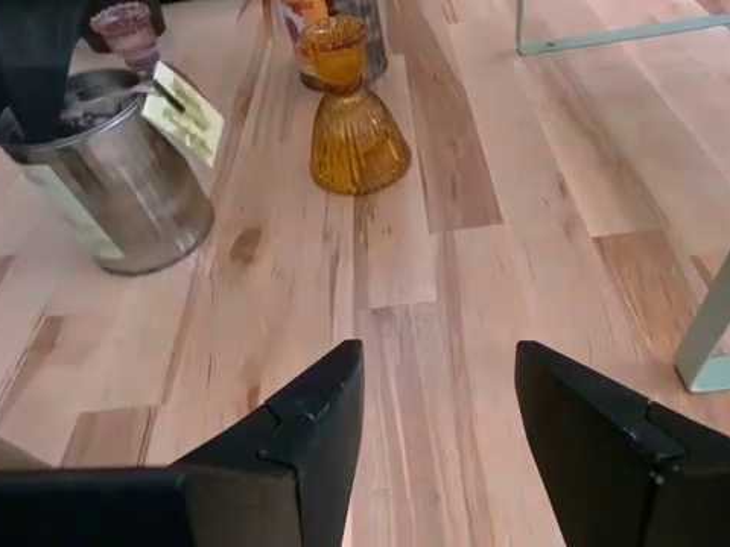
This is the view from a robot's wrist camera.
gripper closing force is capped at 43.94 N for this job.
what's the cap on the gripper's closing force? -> it's capped at 43.94 N.
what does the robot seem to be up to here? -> maybe reaching for something on the wooden table
Let me know the depth of point x=230, y=377. Tell me briefly. -> Close to 24.6 cm.
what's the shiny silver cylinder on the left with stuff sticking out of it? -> an open metal can
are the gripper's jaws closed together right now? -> no, there's a wide gap between them.
Tell me which of the amber-orange holder at x=358, y=114 and point x=726, y=386 is more distant from the lens. Answer in a sentence. -> I'd go with the amber-orange holder at x=358, y=114.
